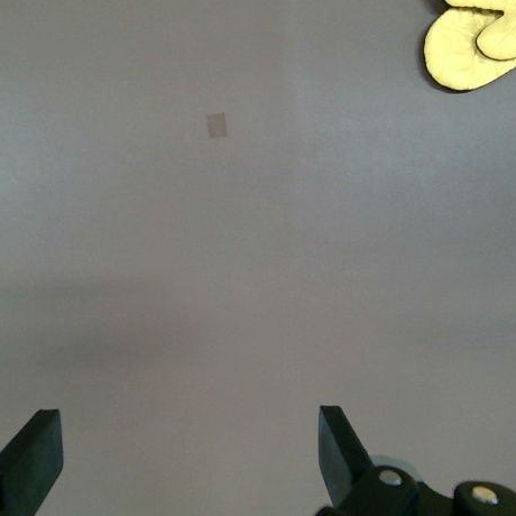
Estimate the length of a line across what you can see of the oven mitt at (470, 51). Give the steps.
Actual size ≈ 9.9 cm
Edges: (443, 14), (491, 81)
Size in pixels = √((491 - 443)² + (81 - 14)²) = 82 px
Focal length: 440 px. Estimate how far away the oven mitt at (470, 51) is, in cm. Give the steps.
Distance = focal length × actual size / size in pixels = 440 × 9.9 / 82 = 53.1 cm
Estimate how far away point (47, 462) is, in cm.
13.9
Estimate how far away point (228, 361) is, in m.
0.587
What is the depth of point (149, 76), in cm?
54.7
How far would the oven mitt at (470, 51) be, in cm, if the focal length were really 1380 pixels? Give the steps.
Distance = focal length × actual size / size in pixels = 1380 × 9.9 / 82 = 166.6 cm
